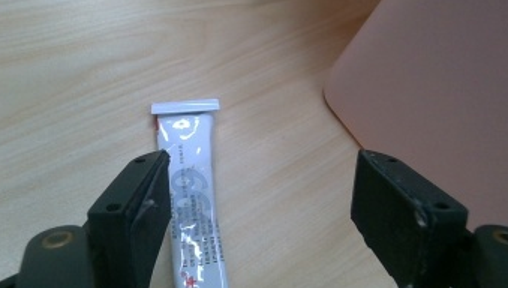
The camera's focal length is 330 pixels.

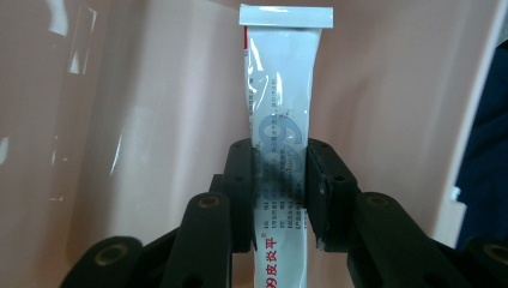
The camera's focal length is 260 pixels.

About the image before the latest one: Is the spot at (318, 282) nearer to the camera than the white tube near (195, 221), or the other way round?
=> white tube near (195, 221)
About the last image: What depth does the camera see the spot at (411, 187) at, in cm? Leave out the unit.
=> 9.8
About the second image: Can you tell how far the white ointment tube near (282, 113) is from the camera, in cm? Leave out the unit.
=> 9.4
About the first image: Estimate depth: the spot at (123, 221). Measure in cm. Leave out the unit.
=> 6.4
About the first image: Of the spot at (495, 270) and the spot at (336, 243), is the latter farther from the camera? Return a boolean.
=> true
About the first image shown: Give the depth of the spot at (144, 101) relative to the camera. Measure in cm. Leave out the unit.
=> 16.7
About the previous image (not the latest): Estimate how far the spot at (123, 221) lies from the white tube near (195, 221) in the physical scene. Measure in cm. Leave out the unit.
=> 7.0
